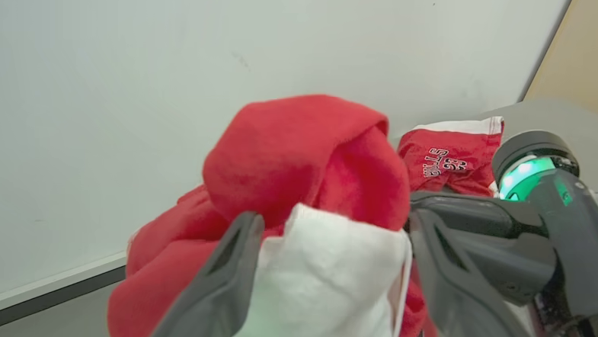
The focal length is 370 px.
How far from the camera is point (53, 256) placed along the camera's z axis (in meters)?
0.664

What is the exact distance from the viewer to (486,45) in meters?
1.203

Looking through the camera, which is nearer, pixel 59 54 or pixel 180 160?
pixel 59 54

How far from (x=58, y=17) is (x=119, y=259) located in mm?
435

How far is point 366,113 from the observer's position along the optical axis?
4.82 inches

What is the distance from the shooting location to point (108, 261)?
2.412ft

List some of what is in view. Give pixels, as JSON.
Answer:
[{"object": "white panel", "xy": [305, 328]}]

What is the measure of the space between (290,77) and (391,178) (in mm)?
697

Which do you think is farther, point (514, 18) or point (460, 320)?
point (514, 18)

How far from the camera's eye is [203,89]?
685 mm

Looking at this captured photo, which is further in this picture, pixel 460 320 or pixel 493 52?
pixel 493 52

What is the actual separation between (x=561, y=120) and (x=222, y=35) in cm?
76.2

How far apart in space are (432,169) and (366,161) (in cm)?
44.9

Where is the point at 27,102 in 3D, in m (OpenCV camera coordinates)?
(-0.369, -0.090, 0.532)

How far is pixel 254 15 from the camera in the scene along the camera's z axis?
0.671 meters

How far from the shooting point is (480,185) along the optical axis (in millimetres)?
530

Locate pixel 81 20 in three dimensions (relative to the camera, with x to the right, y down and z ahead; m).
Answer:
(-0.289, -0.197, 0.524)

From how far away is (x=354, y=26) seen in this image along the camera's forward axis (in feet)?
2.696
